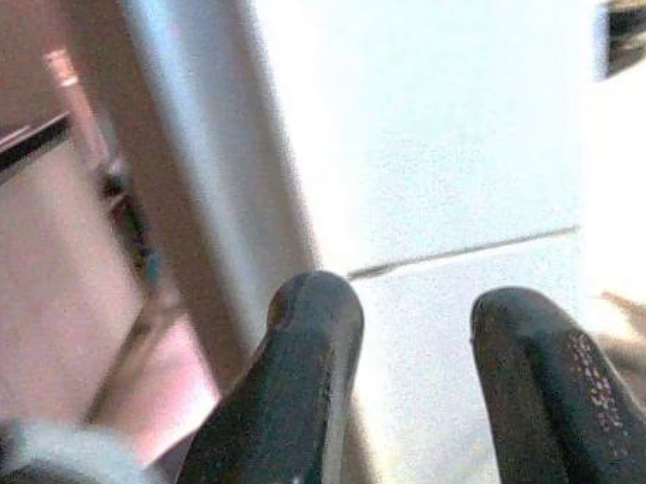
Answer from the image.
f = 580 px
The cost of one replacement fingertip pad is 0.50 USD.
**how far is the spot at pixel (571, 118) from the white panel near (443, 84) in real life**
The distance is about 66 millimeters.

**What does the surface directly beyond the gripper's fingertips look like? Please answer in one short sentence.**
It is a bright white surface crossed by a thin dark line.

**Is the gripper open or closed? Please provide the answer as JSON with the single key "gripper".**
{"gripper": "open"}

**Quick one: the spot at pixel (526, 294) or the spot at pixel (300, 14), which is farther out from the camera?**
The spot at pixel (300, 14), by depth.

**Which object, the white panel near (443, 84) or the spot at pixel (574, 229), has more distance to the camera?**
Probably the spot at pixel (574, 229).

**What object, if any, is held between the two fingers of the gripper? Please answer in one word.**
Nothing

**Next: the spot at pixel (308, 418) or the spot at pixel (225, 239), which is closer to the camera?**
The spot at pixel (308, 418) is closest.

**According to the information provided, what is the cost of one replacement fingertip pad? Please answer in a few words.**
0.50 USD

